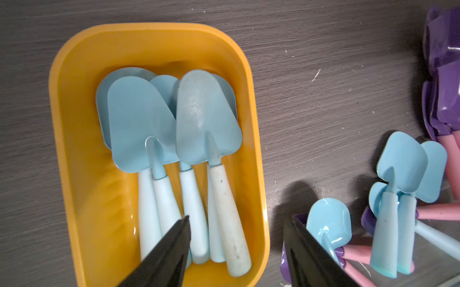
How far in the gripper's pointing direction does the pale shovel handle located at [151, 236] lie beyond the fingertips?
~4.4 cm
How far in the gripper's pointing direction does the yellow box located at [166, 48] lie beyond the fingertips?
~11.0 cm
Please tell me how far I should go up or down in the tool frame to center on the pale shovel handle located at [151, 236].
down by 7.3 cm
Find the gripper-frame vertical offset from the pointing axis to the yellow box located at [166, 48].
up by 9.1 cm
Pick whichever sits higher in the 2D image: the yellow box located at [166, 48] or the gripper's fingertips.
the yellow box located at [166, 48]
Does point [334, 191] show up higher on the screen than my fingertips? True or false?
true
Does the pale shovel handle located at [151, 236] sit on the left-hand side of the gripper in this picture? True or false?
true
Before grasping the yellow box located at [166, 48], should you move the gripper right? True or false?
false
